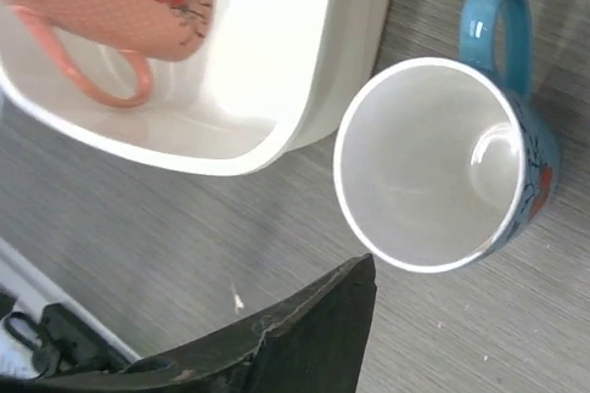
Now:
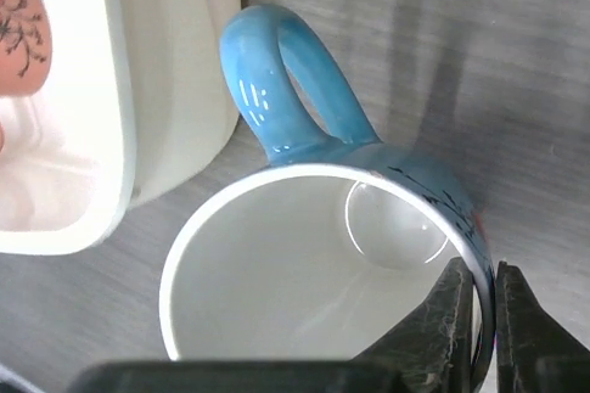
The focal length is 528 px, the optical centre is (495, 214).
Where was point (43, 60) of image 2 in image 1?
[201, 36]
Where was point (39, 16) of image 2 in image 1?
[209, 4]
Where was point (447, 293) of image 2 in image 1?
on the gripper
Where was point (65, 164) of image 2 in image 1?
[194, 120]
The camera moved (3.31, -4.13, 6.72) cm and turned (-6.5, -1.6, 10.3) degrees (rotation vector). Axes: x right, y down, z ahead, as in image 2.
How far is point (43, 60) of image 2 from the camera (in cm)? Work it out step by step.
Same point in image 1: (201, 36)
Lens distortion: too large to triangulate
Estimated depth ≈ 29.1 cm
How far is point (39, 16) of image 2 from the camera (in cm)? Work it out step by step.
Same point in image 1: (209, 4)
Lens distortion: too large to triangulate
Estimated depth ≈ 28.4 cm
